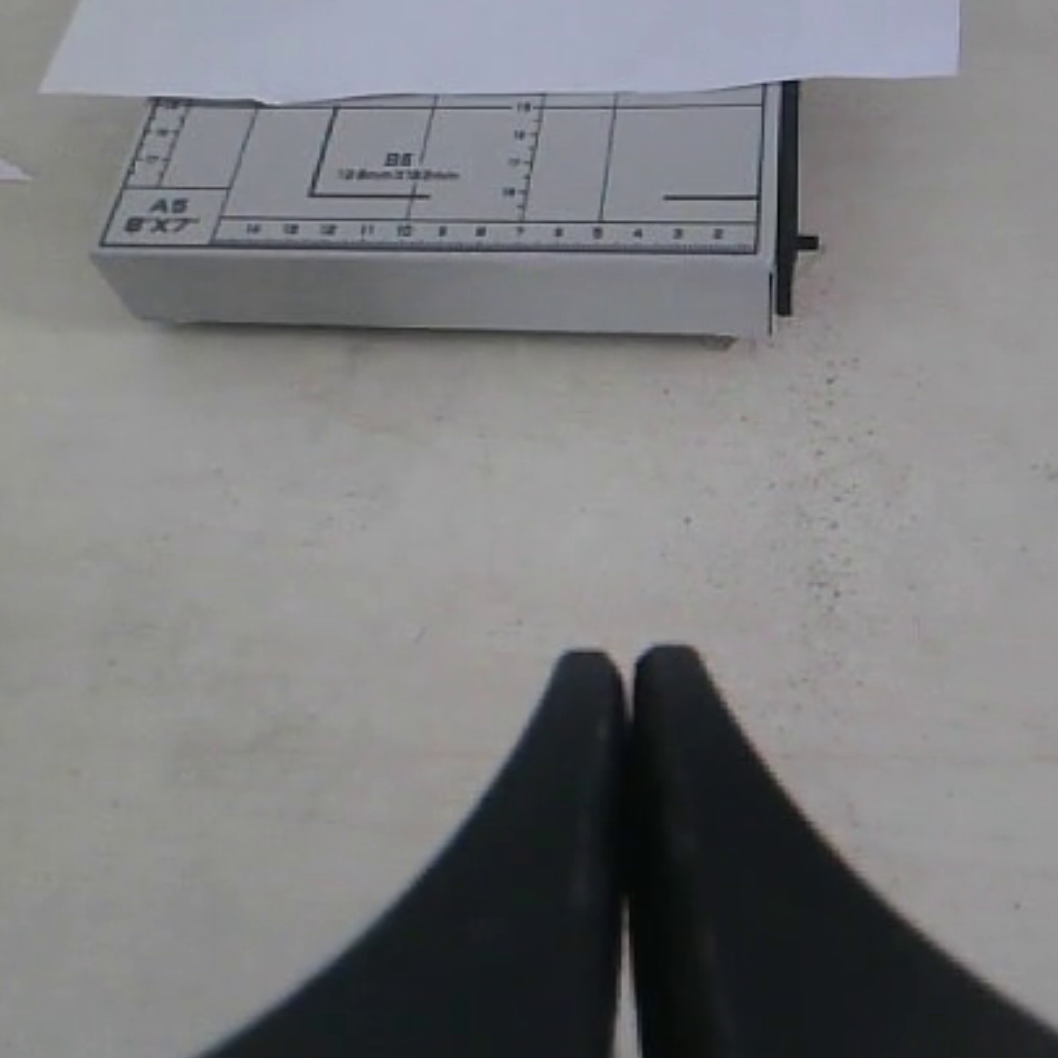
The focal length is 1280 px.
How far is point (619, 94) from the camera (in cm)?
34.5
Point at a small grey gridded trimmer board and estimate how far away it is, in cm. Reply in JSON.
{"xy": [552, 211], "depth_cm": 32.6}
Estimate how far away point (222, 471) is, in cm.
33.9
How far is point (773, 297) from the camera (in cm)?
32.5
